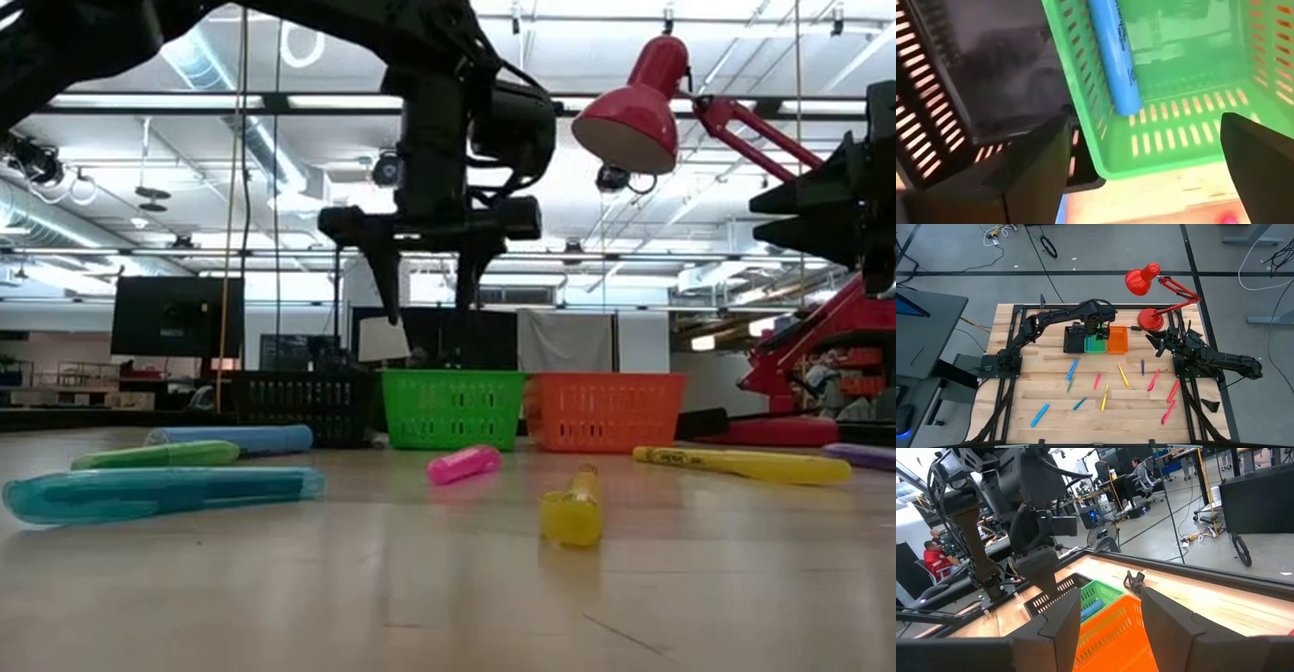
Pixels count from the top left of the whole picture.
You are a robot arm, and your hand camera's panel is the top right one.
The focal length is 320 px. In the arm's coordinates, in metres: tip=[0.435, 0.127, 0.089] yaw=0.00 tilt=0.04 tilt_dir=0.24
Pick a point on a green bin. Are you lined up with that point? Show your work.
Green bin: at (1283, 24)
Spot straight below the gripper: (1132, 60)
Offset right in the picture ≈ 0.071 m
Offset up in the picture ≈ 0.026 m
Picture right, in the arm's axes = (cos(yaw), sin(yaw)) = (cos(0.00), sin(0.00)) = (1.000, 0.000)
Picture up, in the arm's axes = (-sin(yaw), cos(yaw)) = (0.000, 1.000)
Move = offset right × picture right + offset up × picture up = 0.071 × (1.000, 0.000) + 0.026 × (0.000, 1.000) = (0.071, 0.026) m
New position = tip + move = (0.435, 0.127) + (0.071, 0.026) = (0.506, 0.153) m
Distance to move = √(0.071² + 0.026²) = 0.076 m
Lined up (within 0.02 m)? 0.076 ≥ 0.02, so no
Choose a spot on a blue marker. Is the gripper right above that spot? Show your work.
Blue marker: at (1103, 14)
Spot straight below the gripper: (1132, 60)
Offset right in the picture ≈ -0.017 m
Offset up in the picture ≈ 0.028 m
Picture right, in the arm's axes = (cos(yaw), sin(yaw)) = (cos(0.00), sin(0.00)) = (1.000, 0.000)
Picture up, in the arm's axes = (-sin(yaw), cos(yaw)) = (0.000, 1.000)
Move = offset right × picture right + offset up × picture up = -0.017 × (1.000, 0.000) + 0.028 × (0.000, 1.000) = (-0.017, 0.028) m
New position = tip + move = (0.435, 0.127) + (-0.017, 0.028) = (0.418, 0.155) m
Distance to move = √((-0.017)² + 0.028²) = 0.033 m
Lined up (within 0.02 m)? 0.033 ≥ 0.02, so no
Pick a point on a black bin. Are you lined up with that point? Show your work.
Black bin: at (953, 43)
Spot straight below the gripper: (1132, 60)
Offset right in the picture ≈ -0.112 m
Offset up in the picture ≈ 0.008 m
Picture right, in the arm's axes = (cos(yaw), sin(yaw)) = (cos(0.00), sin(0.00)) = (1.000, 0.000)
Picture up, in the arm's axes = (-sin(yaw), cos(yaw)) = (0.000, 1.000)
Move = offset right × picture right + offset up × picture up = -0.112 × (1.000, 0.000) + 0.008 × (0.000, 1.000) = (-0.112, 0.008) m
New position = tip + move = (0.435, 0.127) + (-0.112, 0.008) = (0.323, 0.135) m
Distance to move = √((-0.112)² + 0.008²) = 0.112 m
Lined up (within 0.02 m)? 0.112 ≥ 0.02, so no
